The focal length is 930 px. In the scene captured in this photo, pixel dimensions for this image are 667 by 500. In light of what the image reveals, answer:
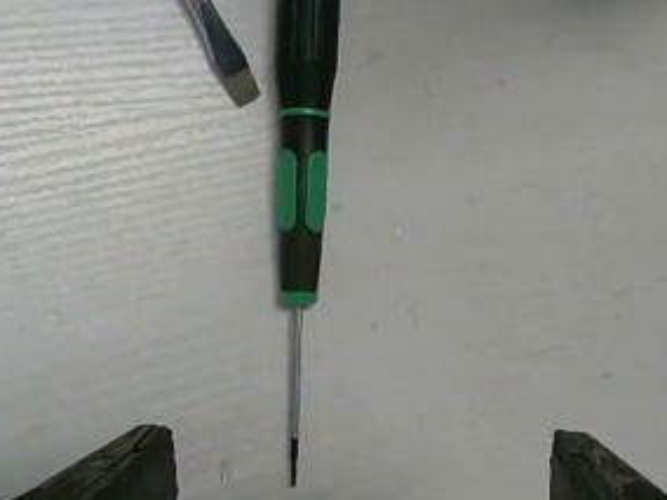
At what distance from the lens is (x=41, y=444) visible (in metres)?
0.23

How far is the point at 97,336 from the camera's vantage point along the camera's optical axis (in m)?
0.23

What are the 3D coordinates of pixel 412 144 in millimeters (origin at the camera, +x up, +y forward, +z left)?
(30, 266, -23)

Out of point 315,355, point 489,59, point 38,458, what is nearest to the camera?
point 38,458

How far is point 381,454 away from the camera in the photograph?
0.26 m

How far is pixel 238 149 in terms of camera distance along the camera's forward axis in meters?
0.25

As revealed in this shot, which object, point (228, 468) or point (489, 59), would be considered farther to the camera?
point (489, 59)

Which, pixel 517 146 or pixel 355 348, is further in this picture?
pixel 517 146

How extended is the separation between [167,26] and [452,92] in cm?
8.2

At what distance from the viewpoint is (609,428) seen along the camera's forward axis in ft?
0.93

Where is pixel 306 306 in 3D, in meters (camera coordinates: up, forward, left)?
(-0.015, 0.249, 0.007)

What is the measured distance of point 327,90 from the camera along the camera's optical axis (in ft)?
0.81

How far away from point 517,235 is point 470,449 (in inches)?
2.58

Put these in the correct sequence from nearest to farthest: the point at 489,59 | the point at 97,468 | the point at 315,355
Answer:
the point at 97,468
the point at 315,355
the point at 489,59

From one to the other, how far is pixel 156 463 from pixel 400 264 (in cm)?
13.7

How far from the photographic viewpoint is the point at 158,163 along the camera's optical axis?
0.795 feet

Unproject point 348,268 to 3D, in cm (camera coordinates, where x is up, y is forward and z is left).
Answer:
(-0.6, 25.8, -0.5)

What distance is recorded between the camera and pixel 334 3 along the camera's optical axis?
0.25 metres

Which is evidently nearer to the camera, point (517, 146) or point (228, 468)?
point (228, 468)

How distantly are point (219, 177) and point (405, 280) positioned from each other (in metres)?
0.06

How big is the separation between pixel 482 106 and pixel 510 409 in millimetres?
90

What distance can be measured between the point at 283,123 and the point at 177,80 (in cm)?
2.9

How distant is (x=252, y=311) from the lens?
248 mm
